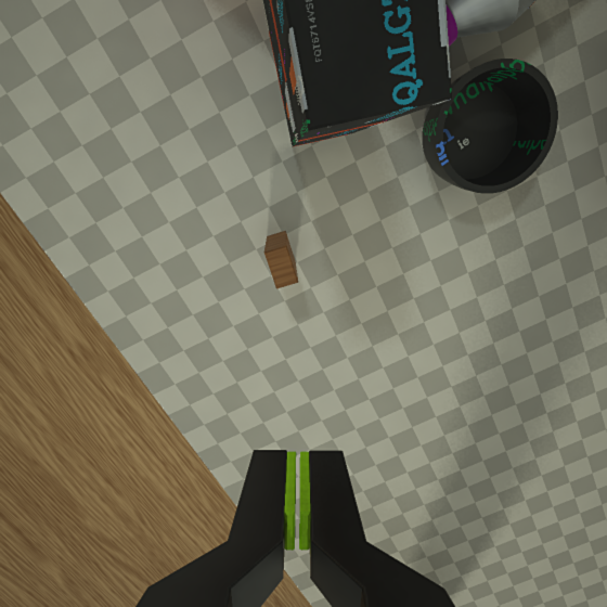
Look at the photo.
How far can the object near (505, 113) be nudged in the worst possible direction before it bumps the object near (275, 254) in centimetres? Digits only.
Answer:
10.6
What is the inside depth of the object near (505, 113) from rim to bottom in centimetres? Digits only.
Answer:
3.1
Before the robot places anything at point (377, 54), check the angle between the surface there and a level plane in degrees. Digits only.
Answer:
0
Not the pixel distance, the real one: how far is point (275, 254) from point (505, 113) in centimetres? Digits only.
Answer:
18.2
